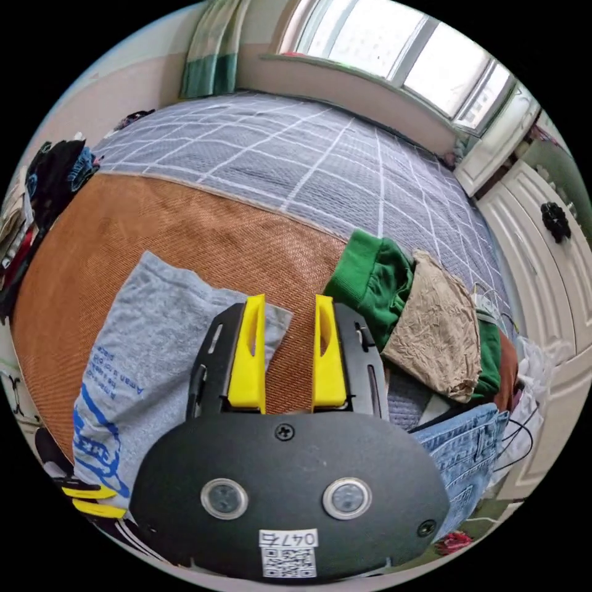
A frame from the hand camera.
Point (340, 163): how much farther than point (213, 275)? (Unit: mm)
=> about 210 millimetres
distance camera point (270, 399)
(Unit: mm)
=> about 200 millimetres
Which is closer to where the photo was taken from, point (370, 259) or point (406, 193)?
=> point (370, 259)
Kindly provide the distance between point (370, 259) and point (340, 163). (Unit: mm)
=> about 438 millimetres
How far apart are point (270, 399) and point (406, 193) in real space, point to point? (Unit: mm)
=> about 734 millimetres
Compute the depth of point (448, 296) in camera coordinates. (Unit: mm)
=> about 262 millimetres
